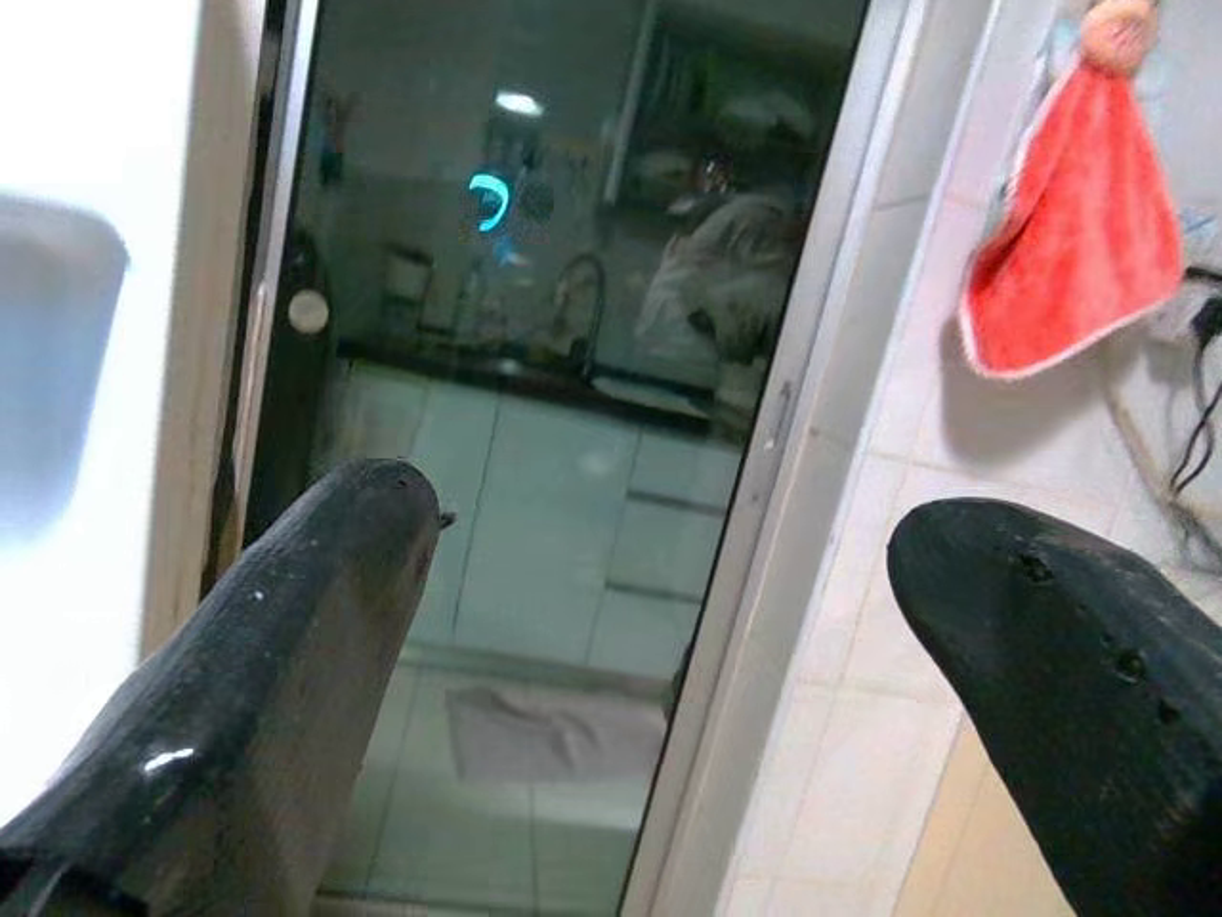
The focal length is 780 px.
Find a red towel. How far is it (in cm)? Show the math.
Position in the image: (1079, 209)
Edge pixels: (1027, 375), (1142, 122)
Size in the image = sqrt((1142 - 1027)^2 + (375 - 122)^2) = 278 px
Actual size: about 23.9 cm
Distance = focal length * actual size / size in the image = 780 * 23.9 / 278 = 67.1 cm
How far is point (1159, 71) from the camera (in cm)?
72.1
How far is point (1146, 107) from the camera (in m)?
0.723
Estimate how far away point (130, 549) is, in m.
0.279
